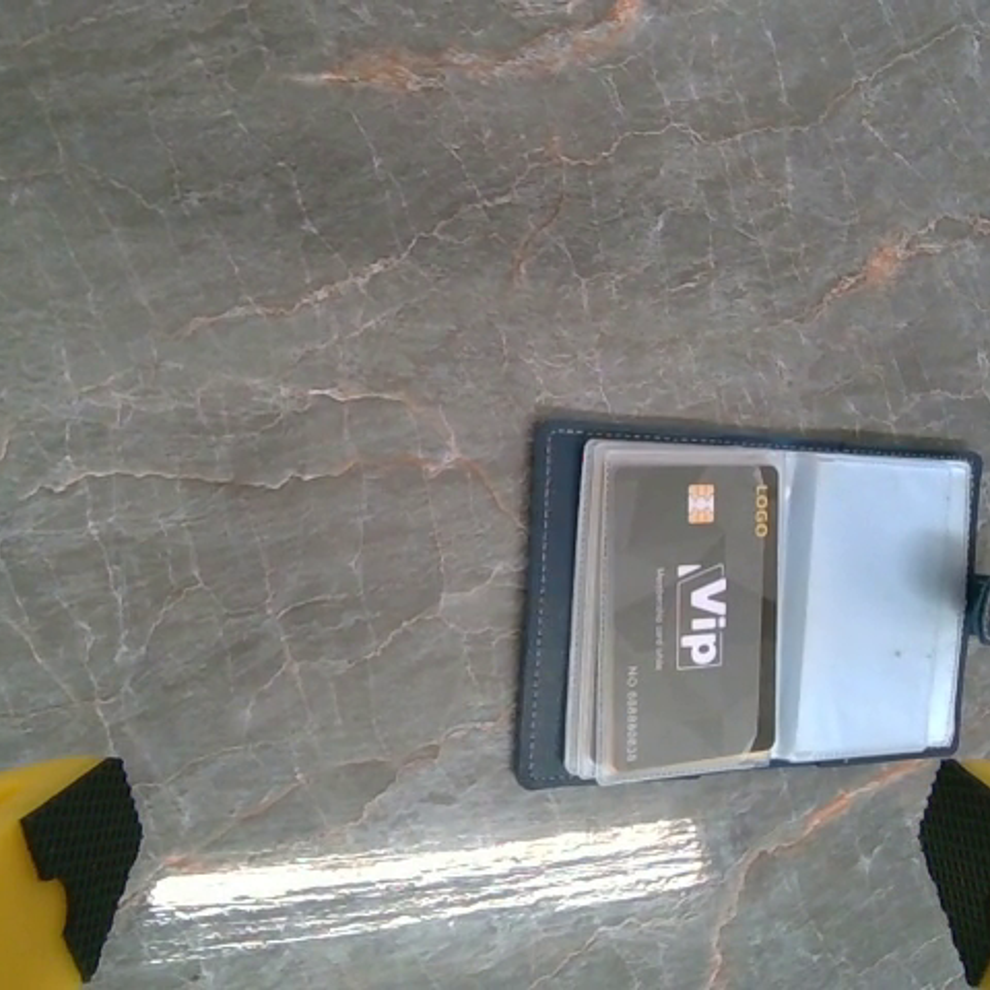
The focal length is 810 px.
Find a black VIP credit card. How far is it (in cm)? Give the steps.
Position in the image: (689, 576)
Edge pixels: (686, 763), (691, 464)
Size in the image = √((691 − 686)² + (763 − 464)²) = 299 px
True size ≈ 8.6 cm
Distance = focal length × true size ÷ size in the image = 810 × 8.6 ÷ 299 = 23.3 cm
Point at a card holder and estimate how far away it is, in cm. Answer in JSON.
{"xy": [879, 510], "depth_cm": 25.3}
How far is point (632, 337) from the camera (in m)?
0.235
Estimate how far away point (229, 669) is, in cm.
20.5
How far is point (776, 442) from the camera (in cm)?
24.6
